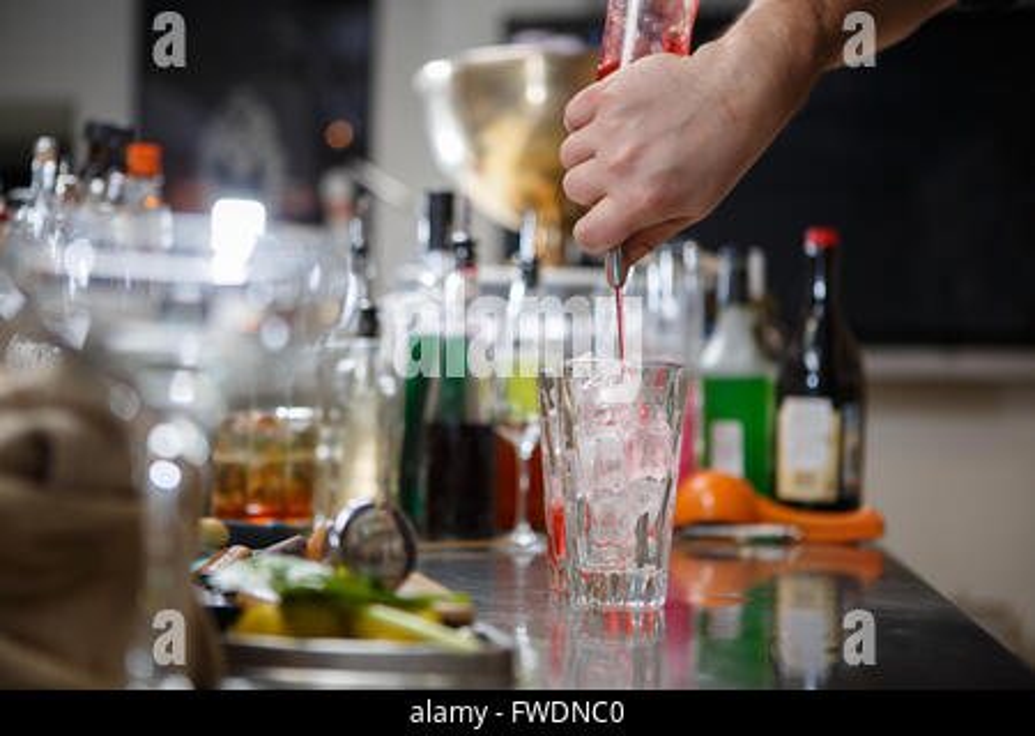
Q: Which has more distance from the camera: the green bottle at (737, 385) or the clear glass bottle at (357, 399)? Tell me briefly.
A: The green bottle.
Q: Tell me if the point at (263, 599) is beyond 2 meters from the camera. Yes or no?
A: no
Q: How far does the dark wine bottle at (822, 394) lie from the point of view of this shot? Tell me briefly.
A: The dark wine bottle at (822, 394) sits about 1.83 meters away.
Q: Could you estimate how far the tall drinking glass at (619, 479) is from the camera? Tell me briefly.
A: About 1.26 meters from the camera.
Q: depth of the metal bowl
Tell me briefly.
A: Looks like 2.02 meters.
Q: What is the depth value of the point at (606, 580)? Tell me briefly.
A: Maybe 1.26 meters.
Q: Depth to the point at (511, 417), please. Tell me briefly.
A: That's 1.60 meters.
